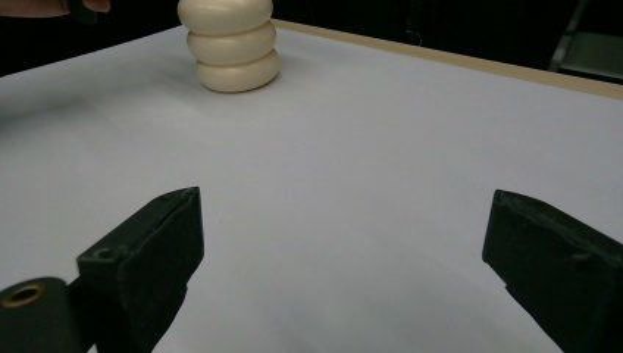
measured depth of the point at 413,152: 10.6 inches.
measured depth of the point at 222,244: 8.2 inches.
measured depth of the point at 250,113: 13.3 inches.
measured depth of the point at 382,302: 6.8 inches.
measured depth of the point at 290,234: 8.3 inches.
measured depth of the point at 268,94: 14.5 inches.
